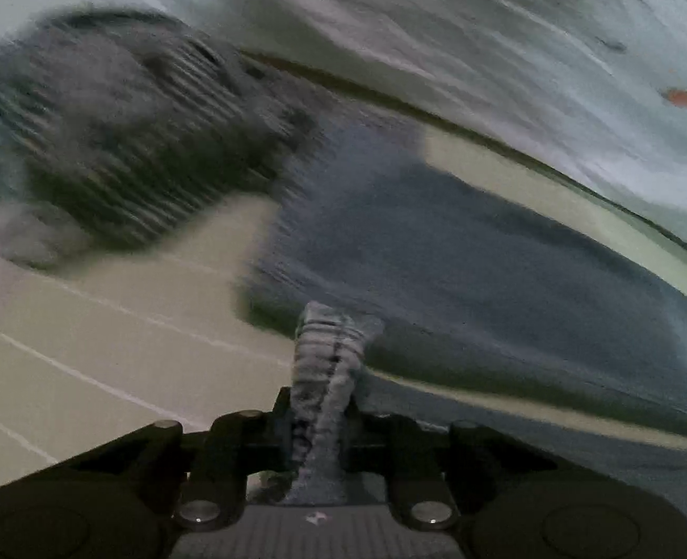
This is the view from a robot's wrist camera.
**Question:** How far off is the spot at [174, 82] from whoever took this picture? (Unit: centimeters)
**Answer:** ~22.2 cm

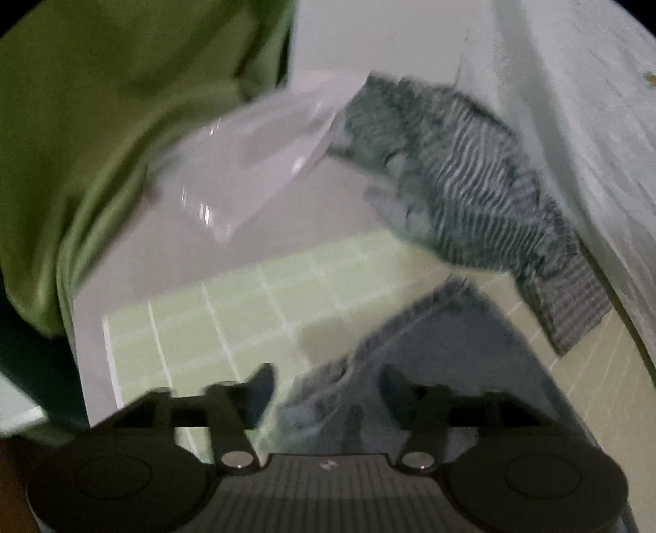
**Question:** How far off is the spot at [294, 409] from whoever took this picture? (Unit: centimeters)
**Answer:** ~18.6 cm

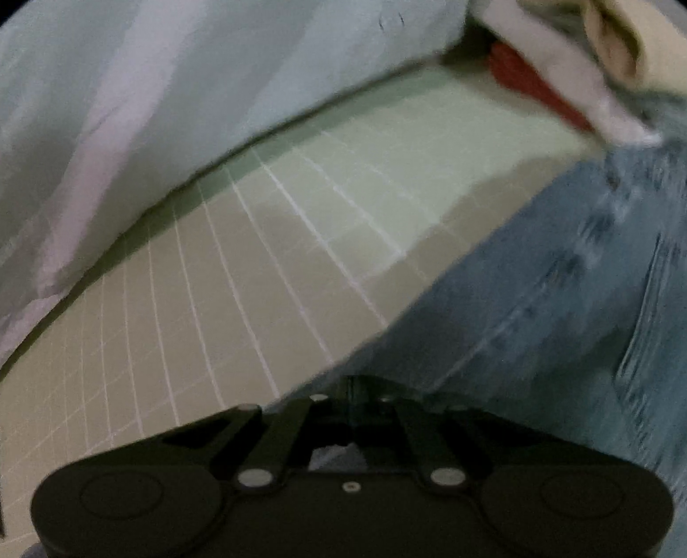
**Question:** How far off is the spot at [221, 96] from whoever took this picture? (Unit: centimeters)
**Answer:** ~27.9 cm

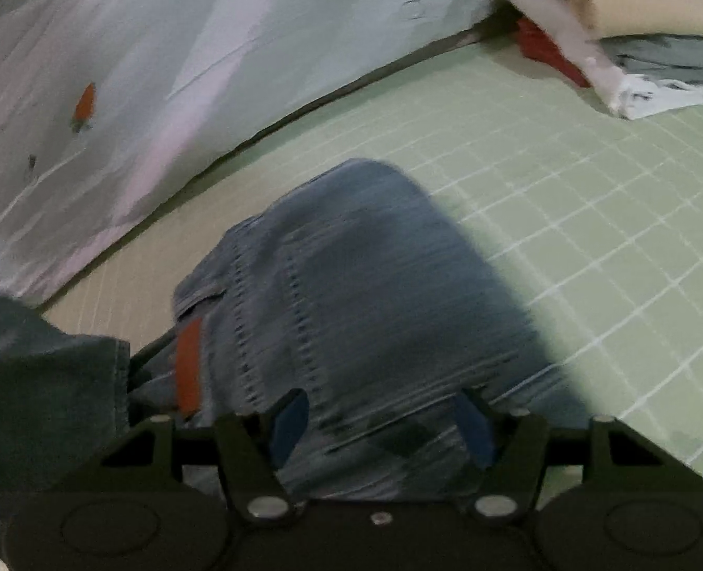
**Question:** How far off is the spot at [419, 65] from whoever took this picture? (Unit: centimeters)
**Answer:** ~53.5 cm

